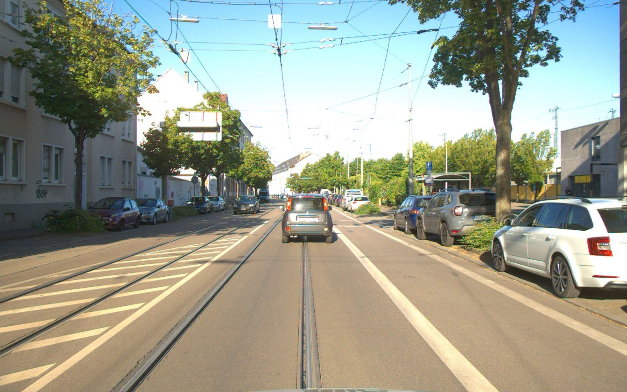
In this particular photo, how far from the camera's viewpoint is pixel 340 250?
14.6 m

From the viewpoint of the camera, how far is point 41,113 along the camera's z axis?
79.1 ft

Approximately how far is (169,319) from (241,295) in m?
1.66

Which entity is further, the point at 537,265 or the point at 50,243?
the point at 50,243

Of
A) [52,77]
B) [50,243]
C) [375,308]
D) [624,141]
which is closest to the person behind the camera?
[375,308]

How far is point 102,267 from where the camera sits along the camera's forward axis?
11.3 m

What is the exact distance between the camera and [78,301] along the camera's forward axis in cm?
777

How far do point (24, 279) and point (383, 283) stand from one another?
6593 millimetres

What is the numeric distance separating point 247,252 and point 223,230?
9.14 meters

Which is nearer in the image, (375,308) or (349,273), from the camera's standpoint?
(375,308)

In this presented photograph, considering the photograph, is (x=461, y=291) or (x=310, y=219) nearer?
(x=461, y=291)

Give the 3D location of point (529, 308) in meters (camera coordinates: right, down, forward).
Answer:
(2.92, 1.52, 7.30)

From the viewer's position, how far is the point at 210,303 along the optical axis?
7.54m

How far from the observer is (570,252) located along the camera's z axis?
309 inches

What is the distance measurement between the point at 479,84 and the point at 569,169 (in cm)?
3613

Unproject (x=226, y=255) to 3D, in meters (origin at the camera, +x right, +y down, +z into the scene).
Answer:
(-2.30, 1.51, 13.19)

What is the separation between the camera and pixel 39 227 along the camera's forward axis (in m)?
23.9

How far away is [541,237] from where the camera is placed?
8833mm

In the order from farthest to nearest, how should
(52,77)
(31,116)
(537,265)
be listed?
(31,116) → (52,77) → (537,265)

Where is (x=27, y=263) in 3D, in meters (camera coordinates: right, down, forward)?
(-6.70, 1.56, 12.16)

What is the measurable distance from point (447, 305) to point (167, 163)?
29681 millimetres

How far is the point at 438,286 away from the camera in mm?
8949

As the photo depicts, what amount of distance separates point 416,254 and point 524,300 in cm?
575
